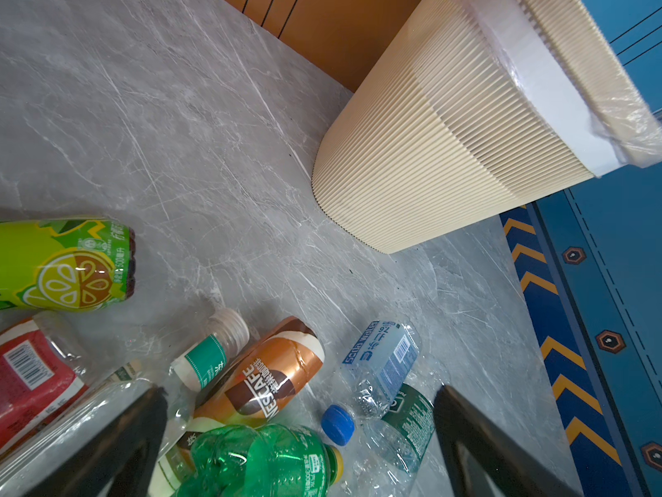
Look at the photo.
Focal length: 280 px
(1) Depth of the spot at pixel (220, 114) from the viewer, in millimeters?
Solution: ~365 mm
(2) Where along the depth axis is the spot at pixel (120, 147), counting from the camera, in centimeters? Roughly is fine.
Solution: ~27 cm
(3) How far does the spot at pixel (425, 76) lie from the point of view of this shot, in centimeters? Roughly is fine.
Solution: ~27 cm
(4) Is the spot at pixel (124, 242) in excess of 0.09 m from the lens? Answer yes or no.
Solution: yes
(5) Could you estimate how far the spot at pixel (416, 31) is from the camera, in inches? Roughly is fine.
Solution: ~12 in
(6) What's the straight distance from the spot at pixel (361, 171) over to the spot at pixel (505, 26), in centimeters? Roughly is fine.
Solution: ~18 cm
